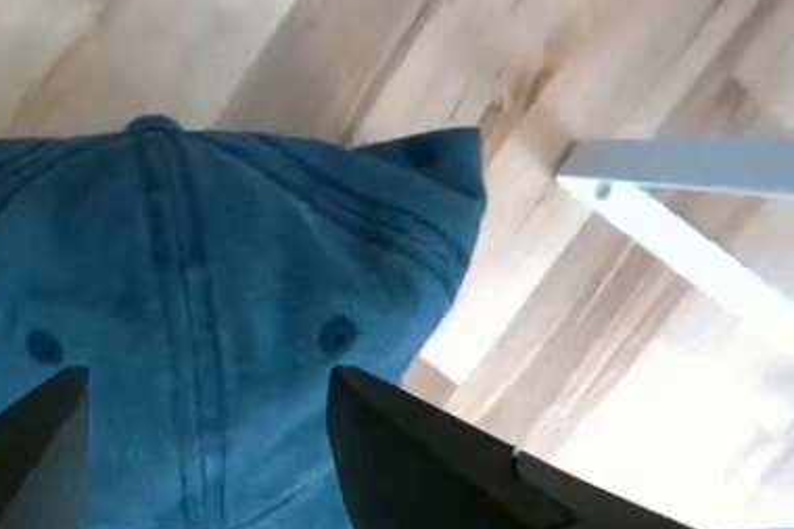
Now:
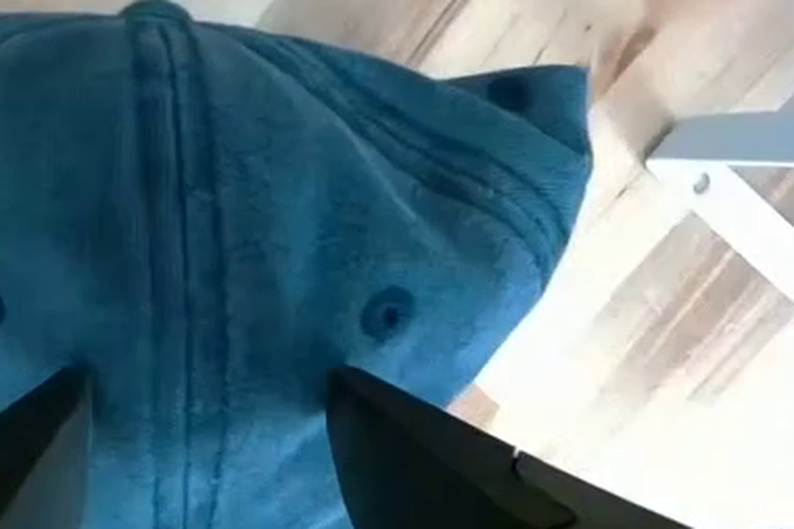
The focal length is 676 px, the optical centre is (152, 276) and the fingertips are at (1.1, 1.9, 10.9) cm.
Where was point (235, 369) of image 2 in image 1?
[230, 385]
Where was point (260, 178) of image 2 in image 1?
[234, 255]
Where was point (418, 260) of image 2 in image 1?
[354, 294]
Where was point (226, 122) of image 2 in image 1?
[209, 216]
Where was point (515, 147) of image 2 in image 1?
[423, 201]
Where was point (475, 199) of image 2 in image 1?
[394, 244]
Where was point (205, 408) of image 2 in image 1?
[210, 413]
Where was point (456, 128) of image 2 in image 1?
[379, 192]
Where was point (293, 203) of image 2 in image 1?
[259, 269]
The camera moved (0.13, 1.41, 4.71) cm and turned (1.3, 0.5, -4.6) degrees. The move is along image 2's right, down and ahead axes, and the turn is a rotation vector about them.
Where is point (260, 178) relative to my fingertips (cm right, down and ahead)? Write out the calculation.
Same point in image 1: (234, 255)
Lens distortion: small
Corrected for the turn = (234, 255) rotated by (-1.3, -0.5, 4.6) degrees = (229, 277)
Shift in y = 277 - 178 = 99 px
Pixels from centre = 277 - 276 = 1 px
Depth = (focal length * move down - pixels from centre * move ahead) / shift = (676 * 1.41 - 1 * 4.71) / 99 = (953.16 - 4.71) / 99 = 948.45 / 99 = 9.6 cm
Right of the camera = (x - centre x) * depth / focal length = (260 - 152) * 9.6 / 676 = 1.5 cm
Down from the camera = (y - centre y) * depth / focal length = (178 - 276) * 9.6 / 676 = -1.4 cm
From the fingertips = (right, down, depth) - fingertips = (1.5, -1.4, 9.6) - (1.1, 1.9, 10.9) = (0.4, -3.3, -1.3) cm
Between the fingers? no
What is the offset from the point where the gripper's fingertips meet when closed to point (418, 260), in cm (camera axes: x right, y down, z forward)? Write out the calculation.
Same point in image 1: (354, 294)
Lens distortion: small
Corrected for the turn = (354, 294) rotated by (-1.3, -0.5, 4.6) degrees = (345, 325)
Shift in x = 345 - 418 = -73 px
Pixels from centre = 345 - 152 = 193 px
Depth = (focal length * move right - pixels from centre * move ahead) / shift = (676 * 0.13 - 193 * 4.71) / (-73) = (87.88 - 909.03) / (-73) = -821.15 / (-73) = 11.2 cm
Right of the camera = (x - centre x) * depth / focal length = (418 - 152) * 11.2 / 676 = 4.4 cm
Down from the camera = (y - centre y) * depth / focal length = (260 - 276) * 11.2 / 676 = -0.3 cm
From the fingertips = (right, down, depth) - fingertips = (4.4, -0.3, 11.2) - (1.1, 1.9, 10.9) = (3.3, -2.2, 0.3) cm
Between the fingers? no
